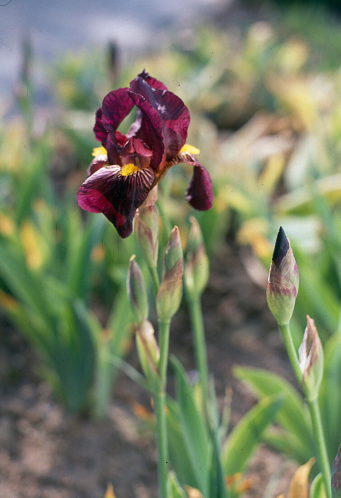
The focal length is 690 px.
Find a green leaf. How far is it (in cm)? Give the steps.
Pixel: (193, 429)
Edges: (176, 359), (206, 494)
Size in the image = sqrt((206 - 176)^2 + (494 - 359)^2) = 138 px
True size ≈ 10.0 cm
Depth = focal length * true size / size in the image = 690 * 10.0 / 138 = 50.0 cm
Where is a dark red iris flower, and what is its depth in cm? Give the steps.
Pixel: (139, 153)
Edges: (119, 233), (161, 83)
Size in the image = sqrt((161 - 119)^2 + (233 - 83)^2) = 156 px
True size ≈ 9.4 cm
Depth = focal length * true size / size in the image = 690 * 9.4 / 156 = 41.6 cm
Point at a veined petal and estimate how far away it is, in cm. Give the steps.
Pixel: (166, 113)
Edges: (142, 78), (183, 143)
Size in the image = sqrt((183 - 142)^2 + (143 - 78)^2) = 77 px
True size ≈ 4.7 cm
Depth = focal length * true size / size in the image = 690 * 4.7 / 77 = 42.1 cm
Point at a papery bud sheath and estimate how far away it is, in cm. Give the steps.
Pixel: (282, 280)
Edges: (281, 324), (282, 228)
Size in the image = sqrt((282 - 281)^2 + (324 - 228)^2) = 96 px
True size ≈ 5.5 cm
Depth = focal length * true size / size in the image = 690 * 5.5 / 96 = 39.5 cm
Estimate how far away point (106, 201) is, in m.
0.403
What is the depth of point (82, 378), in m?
0.705
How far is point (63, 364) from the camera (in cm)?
70.2
